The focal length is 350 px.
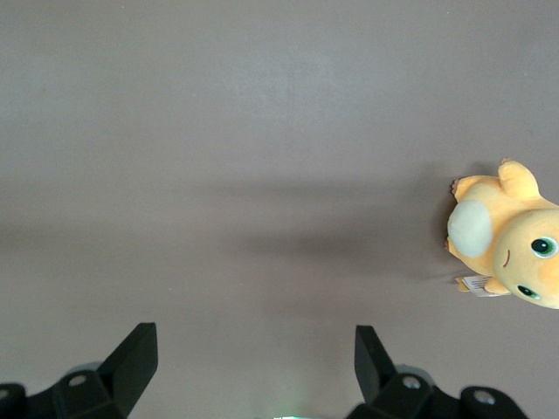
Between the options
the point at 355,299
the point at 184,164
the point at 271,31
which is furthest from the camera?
the point at 355,299

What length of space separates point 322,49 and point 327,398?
2.070 ft

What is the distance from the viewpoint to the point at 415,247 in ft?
1.940

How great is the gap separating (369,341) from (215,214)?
18.94 inches

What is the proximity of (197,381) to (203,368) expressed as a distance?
0.105ft

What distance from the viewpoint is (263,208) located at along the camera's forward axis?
578 millimetres

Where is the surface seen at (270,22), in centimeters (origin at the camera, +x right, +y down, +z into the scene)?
(-2.1, -26.6, 50.1)

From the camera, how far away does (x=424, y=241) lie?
58.7cm

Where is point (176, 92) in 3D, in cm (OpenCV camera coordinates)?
(-16.5, -17.5, 52.9)

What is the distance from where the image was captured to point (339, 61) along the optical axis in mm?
512

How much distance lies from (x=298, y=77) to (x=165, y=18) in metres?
0.208

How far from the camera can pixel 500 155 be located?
565mm

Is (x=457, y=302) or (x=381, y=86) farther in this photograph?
(x=457, y=302)

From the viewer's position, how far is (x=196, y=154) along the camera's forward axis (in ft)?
1.815

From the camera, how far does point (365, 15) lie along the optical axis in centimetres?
49.5

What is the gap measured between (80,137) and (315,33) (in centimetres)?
39.6

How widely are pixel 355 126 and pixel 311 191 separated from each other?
0.124m

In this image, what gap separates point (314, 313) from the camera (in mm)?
631

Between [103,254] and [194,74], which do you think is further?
[103,254]

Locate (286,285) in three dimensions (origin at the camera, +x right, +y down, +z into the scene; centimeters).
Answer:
(0.2, 14.1, 61.7)

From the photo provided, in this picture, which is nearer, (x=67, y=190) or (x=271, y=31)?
(x=271, y=31)

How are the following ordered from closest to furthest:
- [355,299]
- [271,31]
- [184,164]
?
[271,31], [184,164], [355,299]

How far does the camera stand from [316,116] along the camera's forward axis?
1.751ft
